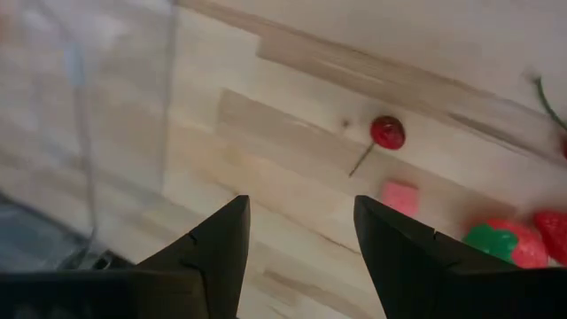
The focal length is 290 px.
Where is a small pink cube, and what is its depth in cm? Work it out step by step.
Location: (400, 195)
Endpoints: (382, 186), (418, 205)
Apparent size = √((418 - 382)² + (205 - 186)²) = 41 px
True size ≈ 2.9 cm
Depth = focal length × true size / apparent size = 290 × 2.9 / 41 = 20.5 cm
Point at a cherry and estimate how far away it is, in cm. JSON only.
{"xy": [388, 133], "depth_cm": 17.3}
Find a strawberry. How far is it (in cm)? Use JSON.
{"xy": [508, 244], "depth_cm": 16.8}
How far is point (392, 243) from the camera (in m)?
0.078
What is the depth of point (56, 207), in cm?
37.0
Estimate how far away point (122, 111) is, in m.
0.255
